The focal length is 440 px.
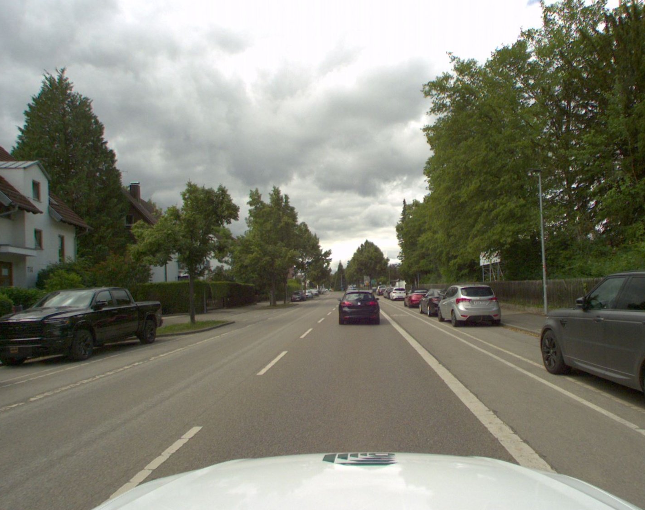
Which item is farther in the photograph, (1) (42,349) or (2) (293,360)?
(1) (42,349)

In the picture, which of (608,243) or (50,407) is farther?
(608,243)

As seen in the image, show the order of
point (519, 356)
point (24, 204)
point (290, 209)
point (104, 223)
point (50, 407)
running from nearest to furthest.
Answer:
point (50, 407), point (519, 356), point (24, 204), point (104, 223), point (290, 209)

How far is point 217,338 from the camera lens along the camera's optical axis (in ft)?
50.4

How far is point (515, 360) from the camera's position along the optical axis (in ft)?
27.9

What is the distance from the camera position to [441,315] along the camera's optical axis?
18.8m

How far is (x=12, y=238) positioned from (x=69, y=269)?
9.34ft

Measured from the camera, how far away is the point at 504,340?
1175 centimetres

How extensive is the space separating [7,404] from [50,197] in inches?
931

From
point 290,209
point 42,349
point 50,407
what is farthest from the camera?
point 290,209

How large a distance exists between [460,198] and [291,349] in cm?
1803

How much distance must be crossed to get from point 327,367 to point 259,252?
103 feet

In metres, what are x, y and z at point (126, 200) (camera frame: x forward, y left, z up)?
(36.07, 15.18, 4.13)

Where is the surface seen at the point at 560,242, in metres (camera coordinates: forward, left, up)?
(17.82, -9.99, 0.54)

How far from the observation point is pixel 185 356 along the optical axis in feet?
36.5

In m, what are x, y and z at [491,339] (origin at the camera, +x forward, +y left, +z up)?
(12.13, -4.84, -2.37)

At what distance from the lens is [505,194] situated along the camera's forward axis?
79.1 feet

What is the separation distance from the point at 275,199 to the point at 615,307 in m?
36.6

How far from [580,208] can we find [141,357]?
1755cm

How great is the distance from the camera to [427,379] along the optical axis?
23.1 ft

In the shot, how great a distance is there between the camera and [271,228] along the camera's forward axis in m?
41.2

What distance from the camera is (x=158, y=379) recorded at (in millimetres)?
7993

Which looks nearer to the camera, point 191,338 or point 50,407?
point 50,407
